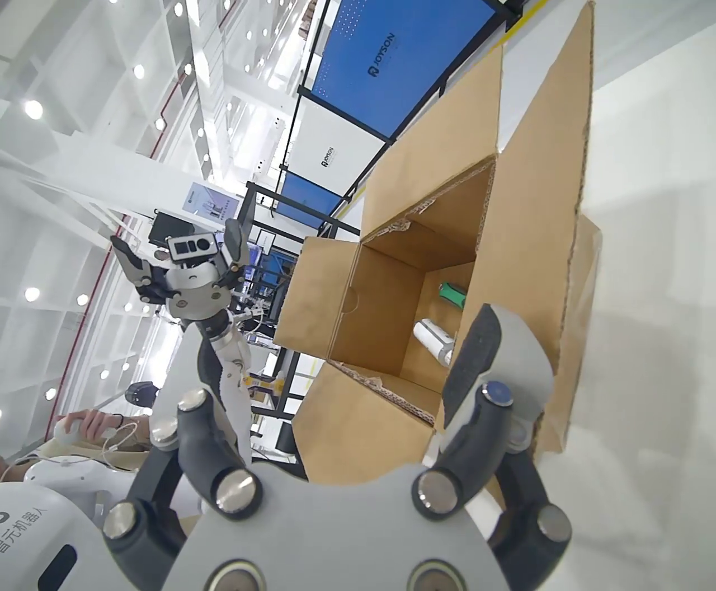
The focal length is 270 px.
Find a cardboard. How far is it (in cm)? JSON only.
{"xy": [451, 210], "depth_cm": 32.5}
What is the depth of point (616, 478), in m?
0.21
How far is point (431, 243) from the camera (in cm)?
42.8
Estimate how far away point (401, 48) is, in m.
2.00
